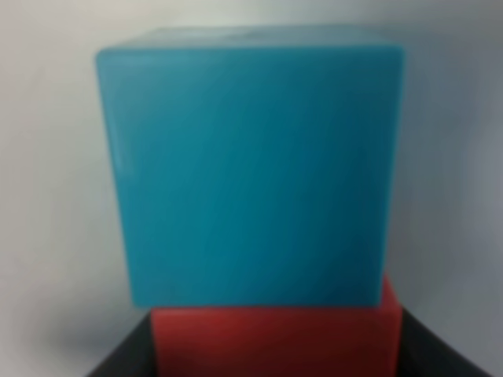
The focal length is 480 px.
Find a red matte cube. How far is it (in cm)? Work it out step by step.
Position in the image: (222, 342)
Edges: (157, 356), (400, 327)
Apparent span = √((400 - 157)² + (356 - 327)²) = 245 px
Actual span ≈ 5.1 cm
Distance = focal length · actual span / apparent span = 480 · 5.1 / 245 = 10.0 cm
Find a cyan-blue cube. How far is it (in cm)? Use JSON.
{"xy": [252, 135], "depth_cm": 8.0}
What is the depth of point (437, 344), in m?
0.105
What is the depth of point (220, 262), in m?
0.090
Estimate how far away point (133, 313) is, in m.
0.148
